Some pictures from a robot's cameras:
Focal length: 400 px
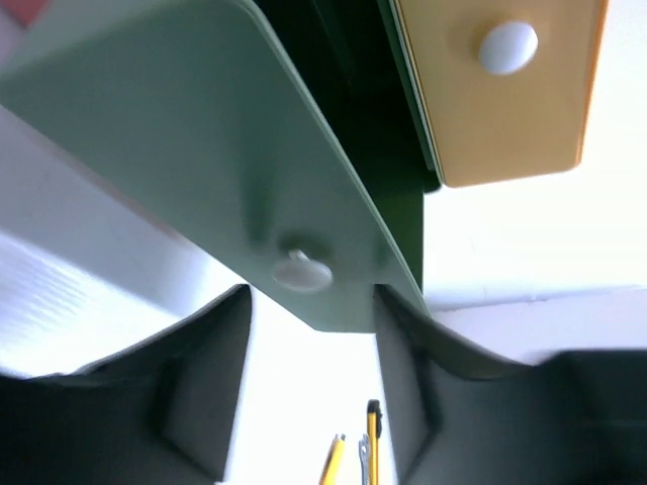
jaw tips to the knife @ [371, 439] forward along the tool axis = 4.2 centimetres.
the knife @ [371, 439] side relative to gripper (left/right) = Right.
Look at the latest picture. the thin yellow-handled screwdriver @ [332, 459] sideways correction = 1.2 centimetres right.
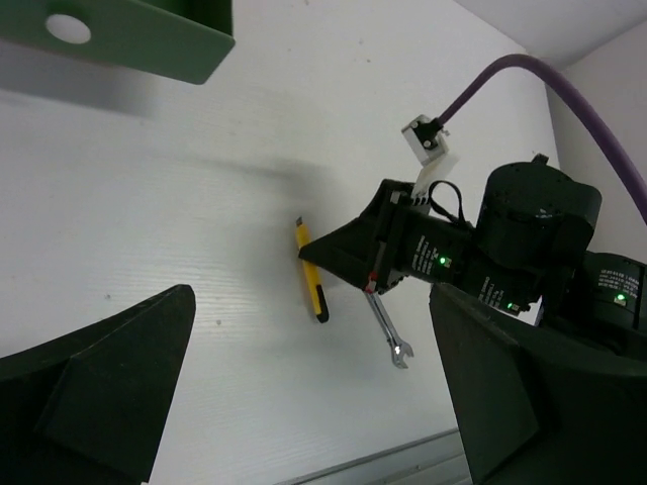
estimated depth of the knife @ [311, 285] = 39.9 centimetres.
